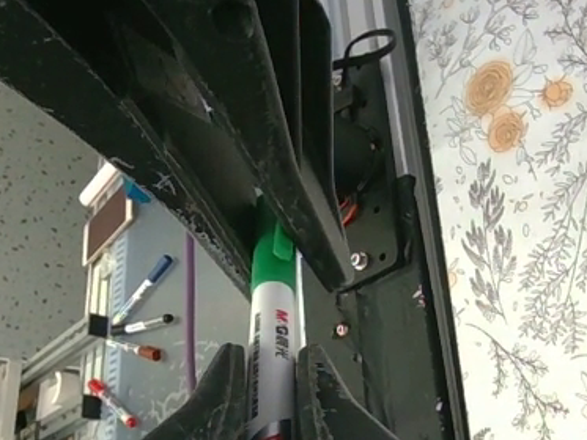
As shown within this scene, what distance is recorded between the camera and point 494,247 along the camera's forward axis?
43.6 centimetres

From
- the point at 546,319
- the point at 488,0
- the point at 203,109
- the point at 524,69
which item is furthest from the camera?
the point at 488,0

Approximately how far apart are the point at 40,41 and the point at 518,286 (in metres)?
0.343

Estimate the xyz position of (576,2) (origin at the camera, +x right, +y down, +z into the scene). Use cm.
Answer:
(17.8, -13.6, 44.2)

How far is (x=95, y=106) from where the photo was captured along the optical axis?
0.149m

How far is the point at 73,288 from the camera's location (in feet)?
7.541

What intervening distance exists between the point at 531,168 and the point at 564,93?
0.163 feet

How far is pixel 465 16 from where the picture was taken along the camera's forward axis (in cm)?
51.9

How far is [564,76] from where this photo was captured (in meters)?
0.434

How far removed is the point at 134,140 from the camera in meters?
0.155

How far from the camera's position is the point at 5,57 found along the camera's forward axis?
13.7cm

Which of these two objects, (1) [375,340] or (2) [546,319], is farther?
(1) [375,340]

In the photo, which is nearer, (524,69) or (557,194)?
(557,194)

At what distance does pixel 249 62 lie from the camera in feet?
0.478

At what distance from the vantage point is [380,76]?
22.32 inches

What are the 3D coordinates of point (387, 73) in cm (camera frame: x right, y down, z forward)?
(7.6, -11.8, 56.4)

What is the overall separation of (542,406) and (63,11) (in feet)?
1.102

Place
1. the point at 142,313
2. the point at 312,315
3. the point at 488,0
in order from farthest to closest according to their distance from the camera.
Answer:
1. the point at 142,313
2. the point at 312,315
3. the point at 488,0

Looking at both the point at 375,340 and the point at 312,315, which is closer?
the point at 375,340

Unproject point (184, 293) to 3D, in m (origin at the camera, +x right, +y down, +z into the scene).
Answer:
(-0.118, 0.080, 0.729)

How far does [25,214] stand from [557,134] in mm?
2169

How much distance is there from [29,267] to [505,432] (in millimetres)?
2115

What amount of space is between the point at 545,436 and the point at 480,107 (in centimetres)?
22.5
